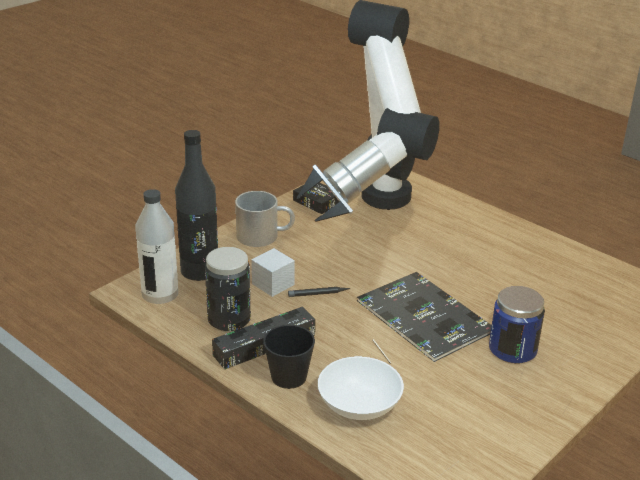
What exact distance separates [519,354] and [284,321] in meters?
0.416

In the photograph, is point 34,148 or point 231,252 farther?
point 34,148

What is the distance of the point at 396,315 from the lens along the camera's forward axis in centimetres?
179.8

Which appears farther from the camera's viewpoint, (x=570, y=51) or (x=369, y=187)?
(x=570, y=51)

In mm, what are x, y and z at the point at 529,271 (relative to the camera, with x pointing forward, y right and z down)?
(1946, 421, 63)

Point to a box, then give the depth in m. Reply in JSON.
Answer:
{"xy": [316, 198], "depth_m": 2.118}

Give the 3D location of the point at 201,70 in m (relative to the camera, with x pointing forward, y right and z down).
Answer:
(4.297, -0.525, -0.752)

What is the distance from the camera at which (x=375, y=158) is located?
1.784 metres

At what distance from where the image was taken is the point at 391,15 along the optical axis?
1828mm

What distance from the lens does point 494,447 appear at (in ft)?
5.014

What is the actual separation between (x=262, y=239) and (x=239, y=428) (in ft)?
2.062

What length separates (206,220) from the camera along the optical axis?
1.829 metres

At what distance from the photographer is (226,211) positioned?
3.282 metres

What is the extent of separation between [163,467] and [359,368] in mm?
544

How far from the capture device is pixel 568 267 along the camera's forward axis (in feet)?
6.434

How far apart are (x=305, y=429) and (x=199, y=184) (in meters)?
0.512

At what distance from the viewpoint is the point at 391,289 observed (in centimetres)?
186.8

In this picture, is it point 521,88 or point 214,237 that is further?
point 521,88
